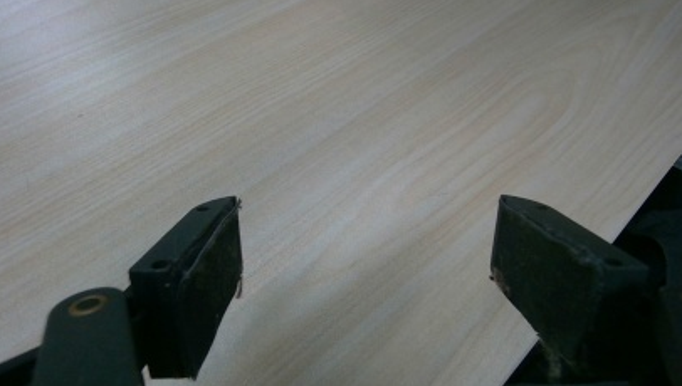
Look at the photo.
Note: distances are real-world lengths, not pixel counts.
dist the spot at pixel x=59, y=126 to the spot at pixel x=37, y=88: 3 cm
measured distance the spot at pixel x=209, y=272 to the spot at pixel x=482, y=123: 14 cm
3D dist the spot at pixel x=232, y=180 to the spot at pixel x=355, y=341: 8 cm
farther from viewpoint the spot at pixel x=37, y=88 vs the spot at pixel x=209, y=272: the spot at pixel x=37, y=88
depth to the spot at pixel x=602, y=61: 20 cm
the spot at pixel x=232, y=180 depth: 14 cm
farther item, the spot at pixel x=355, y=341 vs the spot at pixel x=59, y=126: the spot at pixel x=59, y=126
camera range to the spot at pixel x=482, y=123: 17 cm
